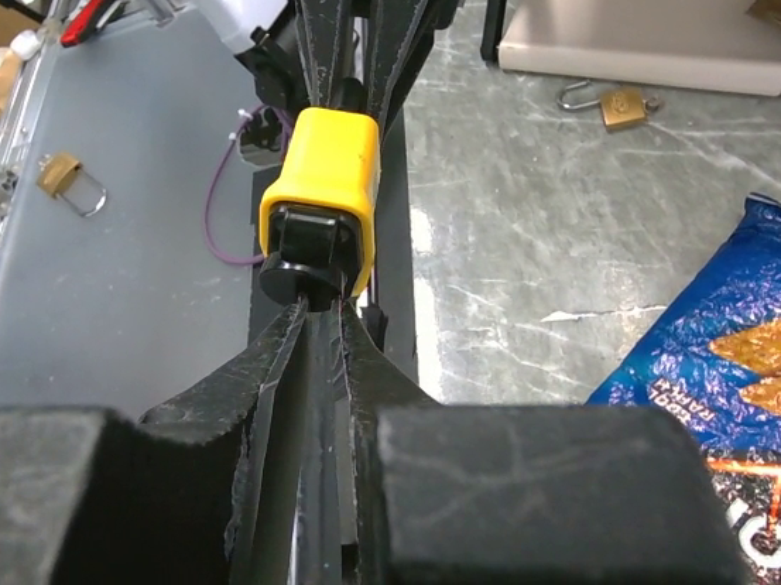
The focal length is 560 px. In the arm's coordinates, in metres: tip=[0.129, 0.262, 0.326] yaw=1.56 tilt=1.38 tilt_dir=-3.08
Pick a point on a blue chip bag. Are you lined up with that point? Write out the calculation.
Blue chip bag: at (706, 365)
Going straight down, the gripper lands at: (319, 311)
Offset right in the picture ≈ 0.151 m
Offset up in the picture ≈ 0.047 m (measured in the arm's xy plane; from this camera angle, the point appears below the landing spot)
Picture right, in the arm's axes = (cos(yaw), sin(yaw)) = (cos(1.56), sin(1.56)) = (0.011, 1.000)
Picture up, in the arm's axes = (-sin(yaw), cos(yaw)) = (-1.000, 0.011)
Move = offset right × picture right + offset up × picture up = 0.151 × (0.011, 1.000) + 0.047 × (-1.000, 0.011) = (-0.045, 0.152) m
Goal = tip + move = (0.129, 0.262) + (-0.045, 0.152) = (0.084, 0.414) m
Distance to move = √((-0.045)² + 0.152²) = 0.159 m
Lined up (within 0.02 m)? 0.159 ≥ 0.02, so no
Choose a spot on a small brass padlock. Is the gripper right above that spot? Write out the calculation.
Small brass padlock: at (626, 108)
Going straight down, the gripper lands at: (319, 311)
Offset right in the picture ≈ 0.153 m
Offset up in the picture ≈ 0.275 m
Picture right, in the arm's axes = (cos(yaw), sin(yaw)) = (cos(1.56), sin(1.56)) = (0.011, 1.000)
Picture up, in the arm's axes = (-sin(yaw), cos(yaw)) = (-1.000, 0.011)
Move = offset right × picture right + offset up × picture up = 0.153 × (0.011, 1.000) + 0.275 × (-1.000, 0.011) = (-0.273, 0.156) m
Goal = tip + move = (0.129, 0.262) + (-0.273, 0.156) = (-0.144, 0.418) m
Distance to move = √((-0.273)² + 0.156²) = 0.314 m
Lined up (within 0.02 m)? 0.314 ≥ 0.02, so no
